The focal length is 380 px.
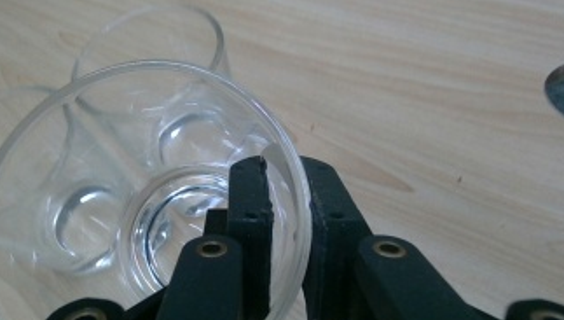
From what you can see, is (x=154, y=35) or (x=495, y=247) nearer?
(x=495, y=247)

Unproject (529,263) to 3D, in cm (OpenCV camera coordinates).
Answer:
(11.4, 4.8, 18.5)

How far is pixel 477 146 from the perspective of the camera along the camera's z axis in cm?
22.0

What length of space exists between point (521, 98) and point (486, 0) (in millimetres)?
88

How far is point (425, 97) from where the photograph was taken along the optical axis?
242 mm

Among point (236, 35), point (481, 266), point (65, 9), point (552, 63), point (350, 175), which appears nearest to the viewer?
point (481, 266)

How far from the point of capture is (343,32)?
28.1cm

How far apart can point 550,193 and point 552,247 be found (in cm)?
2.9

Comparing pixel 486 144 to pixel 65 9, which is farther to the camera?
pixel 65 9

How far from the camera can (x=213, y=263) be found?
0.066 metres

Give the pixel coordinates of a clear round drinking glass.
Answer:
(131,217)

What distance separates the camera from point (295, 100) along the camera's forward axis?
25.2 cm

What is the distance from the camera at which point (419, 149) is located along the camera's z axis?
22.3 cm

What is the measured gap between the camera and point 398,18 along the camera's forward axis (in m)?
0.281

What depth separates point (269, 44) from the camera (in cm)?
28.4

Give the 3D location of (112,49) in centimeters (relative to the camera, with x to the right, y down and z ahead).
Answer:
(-14.2, -9.3, 30.7)

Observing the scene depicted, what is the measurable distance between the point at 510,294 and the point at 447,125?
3.75 inches

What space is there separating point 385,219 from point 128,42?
24.7 centimetres
